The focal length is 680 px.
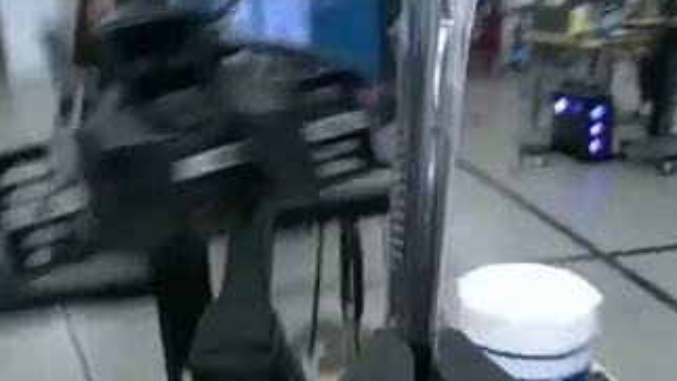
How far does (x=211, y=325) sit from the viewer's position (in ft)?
1.910

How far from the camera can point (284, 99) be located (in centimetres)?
33.4

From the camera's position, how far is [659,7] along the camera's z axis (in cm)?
438.1

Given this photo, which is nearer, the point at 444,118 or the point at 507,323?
the point at 444,118

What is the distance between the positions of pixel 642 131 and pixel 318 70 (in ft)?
16.690

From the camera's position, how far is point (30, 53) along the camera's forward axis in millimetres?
4782

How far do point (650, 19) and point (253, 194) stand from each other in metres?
4.721

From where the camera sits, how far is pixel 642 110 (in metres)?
4.898

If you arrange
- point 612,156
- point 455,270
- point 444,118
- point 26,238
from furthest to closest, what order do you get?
point 612,156
point 455,270
point 26,238
point 444,118

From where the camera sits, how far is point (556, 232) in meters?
3.543

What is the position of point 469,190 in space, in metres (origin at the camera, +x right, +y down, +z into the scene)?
(0.830, 0.005, 4.289)

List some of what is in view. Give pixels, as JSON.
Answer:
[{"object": "thin clear-wrapped stick", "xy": [421, 133]}]

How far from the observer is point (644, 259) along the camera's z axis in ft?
10.260

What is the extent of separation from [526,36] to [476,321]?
5.199 m

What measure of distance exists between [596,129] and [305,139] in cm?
478.8

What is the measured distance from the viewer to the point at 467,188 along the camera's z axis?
434.0cm

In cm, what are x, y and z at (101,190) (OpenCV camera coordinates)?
(-10.3, 0.0, 30.0)

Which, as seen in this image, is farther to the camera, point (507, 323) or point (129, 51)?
point (507, 323)
